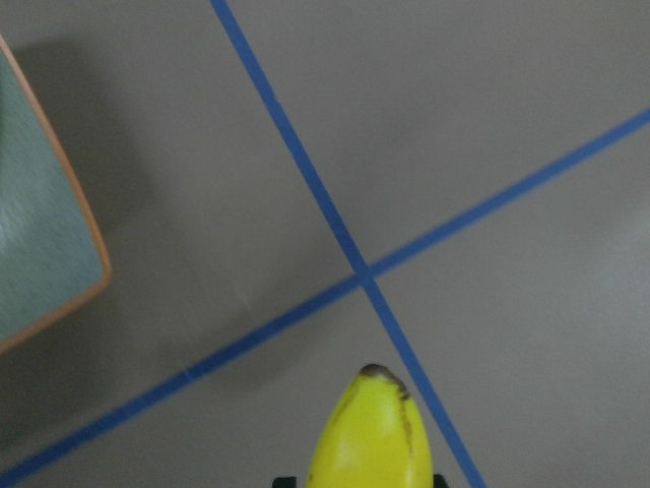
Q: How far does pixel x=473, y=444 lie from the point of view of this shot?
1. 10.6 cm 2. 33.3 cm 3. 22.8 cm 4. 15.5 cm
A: 2.
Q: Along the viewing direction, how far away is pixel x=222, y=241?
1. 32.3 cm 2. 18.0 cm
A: 1.
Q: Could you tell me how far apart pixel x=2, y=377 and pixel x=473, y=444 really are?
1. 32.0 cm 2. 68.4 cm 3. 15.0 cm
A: 1.
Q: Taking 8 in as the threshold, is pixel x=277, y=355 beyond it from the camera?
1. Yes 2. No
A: 1.
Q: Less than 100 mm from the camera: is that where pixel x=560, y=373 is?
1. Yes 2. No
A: 2.
